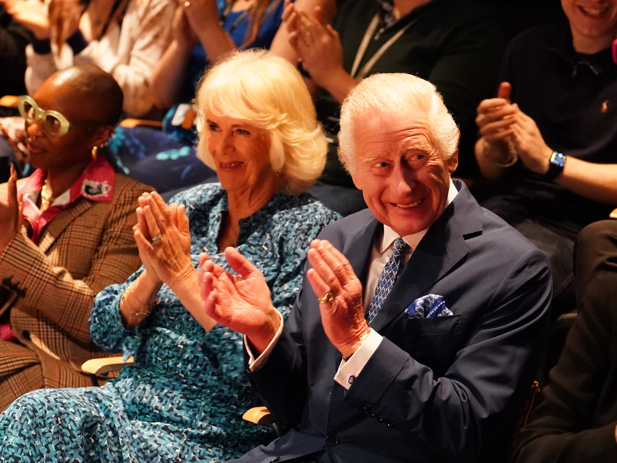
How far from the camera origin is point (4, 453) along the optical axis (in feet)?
12.8

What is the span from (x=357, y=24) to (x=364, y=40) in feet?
0.49

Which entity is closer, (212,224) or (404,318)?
(404,318)

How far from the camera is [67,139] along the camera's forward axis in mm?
5500

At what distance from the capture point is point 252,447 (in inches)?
177

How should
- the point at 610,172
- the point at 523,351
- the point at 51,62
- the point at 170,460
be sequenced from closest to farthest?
the point at 523,351 < the point at 170,460 < the point at 610,172 < the point at 51,62

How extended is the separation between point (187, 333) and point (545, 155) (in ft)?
5.00

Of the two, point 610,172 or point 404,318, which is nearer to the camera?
point 404,318

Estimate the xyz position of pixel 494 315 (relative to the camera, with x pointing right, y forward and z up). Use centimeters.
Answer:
(41, 340, -19)

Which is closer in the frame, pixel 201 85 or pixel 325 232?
pixel 325 232

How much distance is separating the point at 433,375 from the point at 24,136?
12.3ft

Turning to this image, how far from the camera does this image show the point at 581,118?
5.44 metres

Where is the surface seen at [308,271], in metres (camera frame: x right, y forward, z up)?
(0.00, 3.28, -0.09)

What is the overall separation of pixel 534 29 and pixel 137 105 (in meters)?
2.31

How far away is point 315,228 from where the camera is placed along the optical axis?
460 cm

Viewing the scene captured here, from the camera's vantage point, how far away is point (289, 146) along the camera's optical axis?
484 centimetres

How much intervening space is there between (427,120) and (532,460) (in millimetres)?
828

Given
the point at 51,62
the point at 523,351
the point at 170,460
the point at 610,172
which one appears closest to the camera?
the point at 523,351

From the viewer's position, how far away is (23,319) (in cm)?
535

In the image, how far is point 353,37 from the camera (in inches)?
258

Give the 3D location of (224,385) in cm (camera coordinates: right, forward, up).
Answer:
(-24, 444, -45)

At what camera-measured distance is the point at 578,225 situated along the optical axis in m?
5.36

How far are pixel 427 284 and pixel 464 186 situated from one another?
15.9 inches
